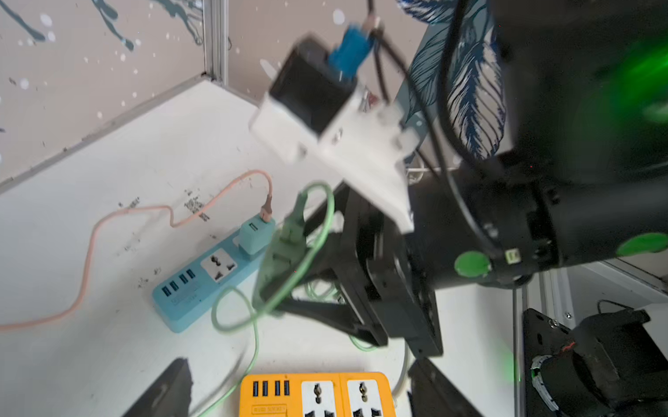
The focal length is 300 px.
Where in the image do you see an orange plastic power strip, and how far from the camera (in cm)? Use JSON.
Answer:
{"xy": [316, 404], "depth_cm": 30.1}

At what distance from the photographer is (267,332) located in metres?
0.353

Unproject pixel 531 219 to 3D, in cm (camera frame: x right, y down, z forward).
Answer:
(8.3, 0.4, 13.9)

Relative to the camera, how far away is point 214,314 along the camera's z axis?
34.2cm

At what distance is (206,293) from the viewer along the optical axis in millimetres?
329

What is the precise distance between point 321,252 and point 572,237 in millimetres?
106

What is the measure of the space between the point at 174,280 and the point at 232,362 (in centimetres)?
10.9

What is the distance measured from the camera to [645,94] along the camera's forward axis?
8.7cm

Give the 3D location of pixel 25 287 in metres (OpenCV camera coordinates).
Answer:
(-0.352, 0.085, 0.298)

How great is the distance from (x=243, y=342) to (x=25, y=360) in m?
0.216

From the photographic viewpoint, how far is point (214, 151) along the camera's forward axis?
514mm

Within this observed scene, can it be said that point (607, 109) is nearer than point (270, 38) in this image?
Yes

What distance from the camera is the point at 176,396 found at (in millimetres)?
80

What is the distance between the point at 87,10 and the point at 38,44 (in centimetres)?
8.6

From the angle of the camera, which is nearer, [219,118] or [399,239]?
[399,239]

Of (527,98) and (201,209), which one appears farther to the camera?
(201,209)

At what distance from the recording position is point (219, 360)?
0.320m

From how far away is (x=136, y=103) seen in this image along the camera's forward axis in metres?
0.546
